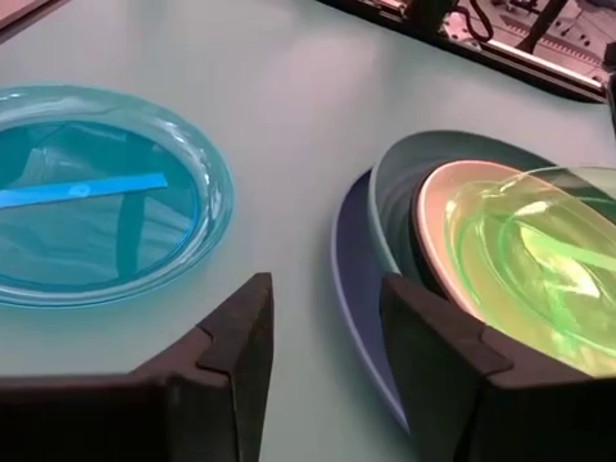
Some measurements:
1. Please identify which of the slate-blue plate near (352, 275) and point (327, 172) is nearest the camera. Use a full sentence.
Looking at the slate-blue plate near (352, 275) and point (327, 172), the camera sits closer to the slate-blue plate near (352, 275).
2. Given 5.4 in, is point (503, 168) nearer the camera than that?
no
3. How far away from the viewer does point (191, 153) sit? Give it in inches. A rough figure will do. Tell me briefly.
Point (191, 153) lies at roughly 10 in from the camera.
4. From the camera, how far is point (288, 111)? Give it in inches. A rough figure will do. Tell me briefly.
Point (288, 111) appears at a camera distance of 13 in.
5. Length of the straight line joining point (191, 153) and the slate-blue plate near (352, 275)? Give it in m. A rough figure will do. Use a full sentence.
A string stretched from point (191, 153) to the slate-blue plate near (352, 275) would measure 0.12 m.
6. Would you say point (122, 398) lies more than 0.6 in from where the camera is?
yes
